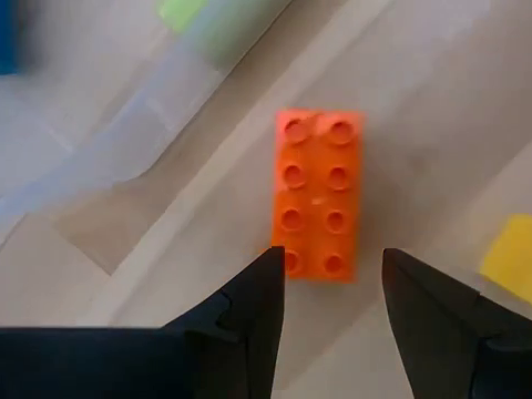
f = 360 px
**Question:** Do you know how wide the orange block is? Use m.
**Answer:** About 0.031 metres, judging by the image.

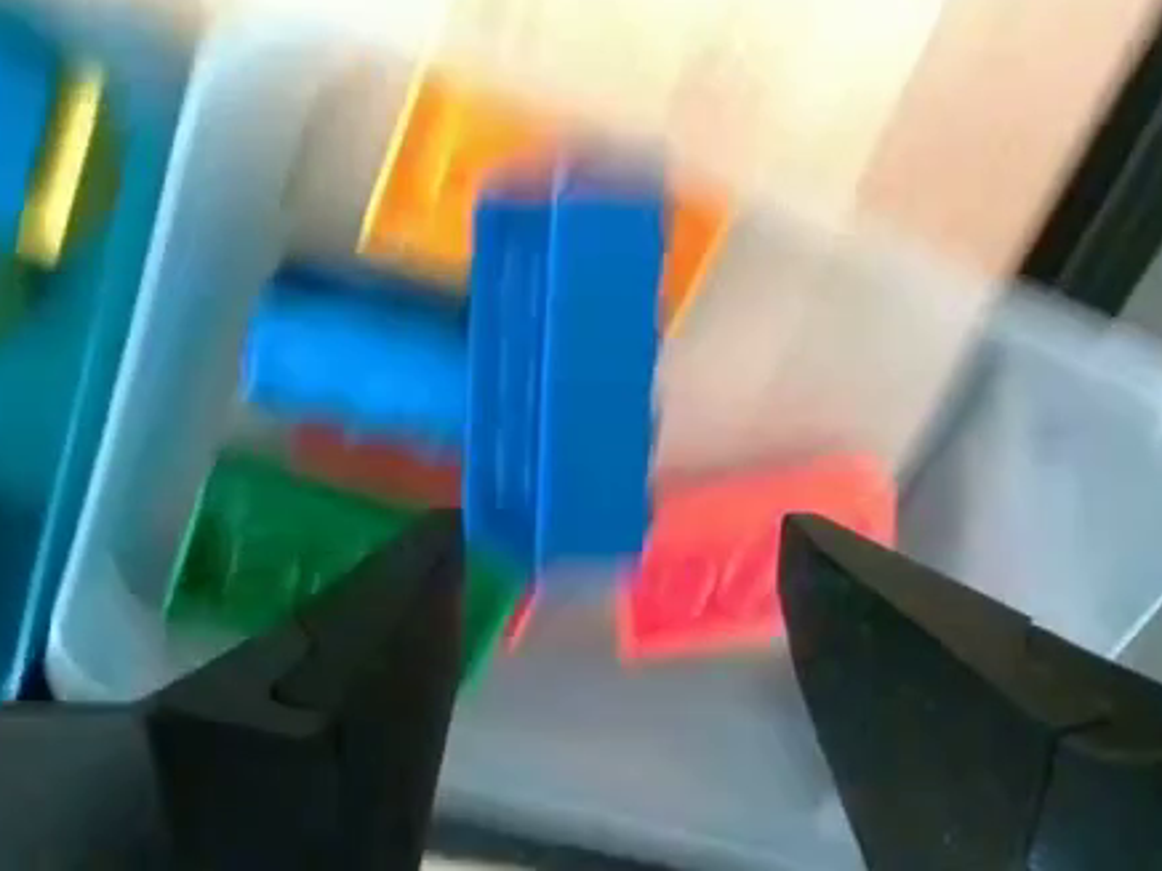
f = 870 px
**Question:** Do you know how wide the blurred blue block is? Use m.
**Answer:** About 0.030 metres, judging by the image.

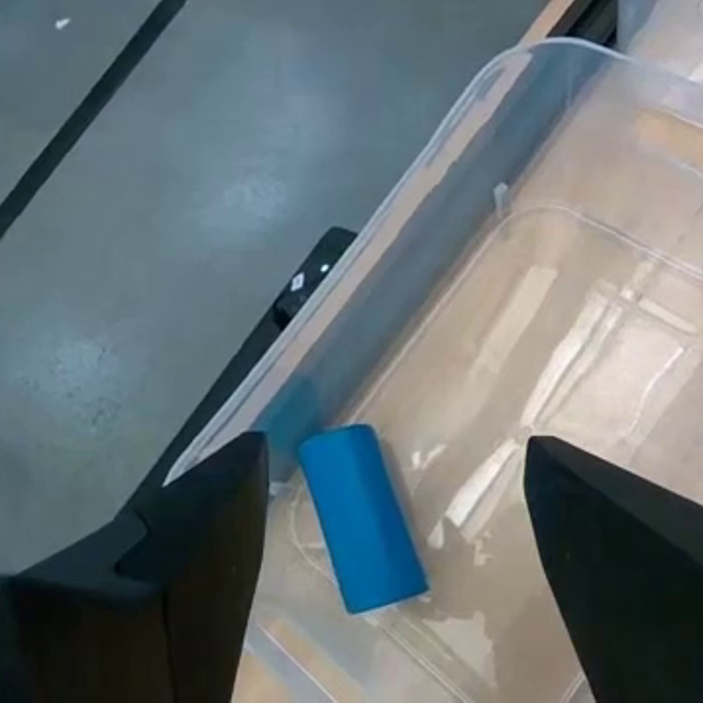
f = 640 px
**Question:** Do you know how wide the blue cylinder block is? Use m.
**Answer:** About 0.029 metres, judging by the image.

